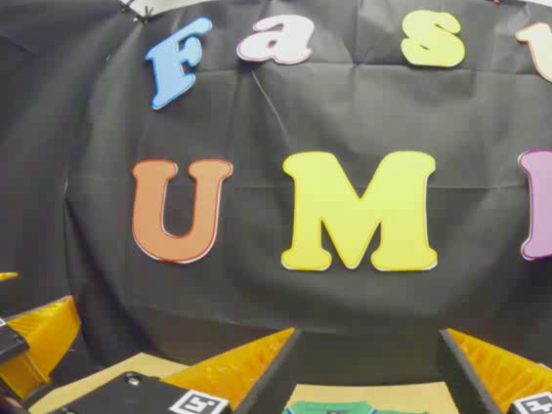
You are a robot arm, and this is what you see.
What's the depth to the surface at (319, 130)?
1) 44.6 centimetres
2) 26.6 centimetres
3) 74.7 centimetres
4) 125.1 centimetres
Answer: 3
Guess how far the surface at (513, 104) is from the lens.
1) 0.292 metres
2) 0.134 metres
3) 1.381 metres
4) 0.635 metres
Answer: 4
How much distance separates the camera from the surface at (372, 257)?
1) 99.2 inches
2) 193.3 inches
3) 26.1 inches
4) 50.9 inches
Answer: 3
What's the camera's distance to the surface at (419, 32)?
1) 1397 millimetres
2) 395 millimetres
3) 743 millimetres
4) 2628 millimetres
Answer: 3
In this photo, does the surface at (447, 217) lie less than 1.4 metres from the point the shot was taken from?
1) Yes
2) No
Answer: 1
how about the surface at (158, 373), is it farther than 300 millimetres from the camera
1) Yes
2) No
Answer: 1
